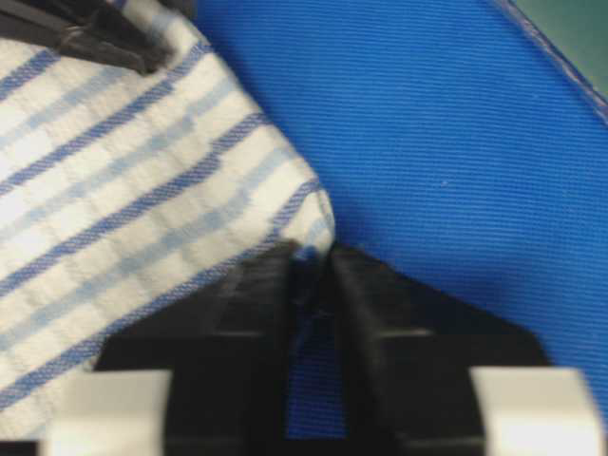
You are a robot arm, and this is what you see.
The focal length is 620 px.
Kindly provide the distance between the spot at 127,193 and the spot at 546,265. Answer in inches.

Around 4.6 inches

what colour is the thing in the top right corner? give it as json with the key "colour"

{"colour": "green"}

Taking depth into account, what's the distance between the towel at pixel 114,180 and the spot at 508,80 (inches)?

Around 4.5 inches

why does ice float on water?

ice floats because it's less dense than liquid water.

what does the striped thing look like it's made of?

woven fabric

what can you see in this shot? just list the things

striped cloth, blue surface, gripper fingers, dark object, green corner

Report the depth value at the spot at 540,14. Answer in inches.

Around 7.0 inches

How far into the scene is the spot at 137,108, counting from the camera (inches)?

Around 7.0 inches

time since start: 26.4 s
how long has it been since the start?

it's been 26.4 seconds since the start.

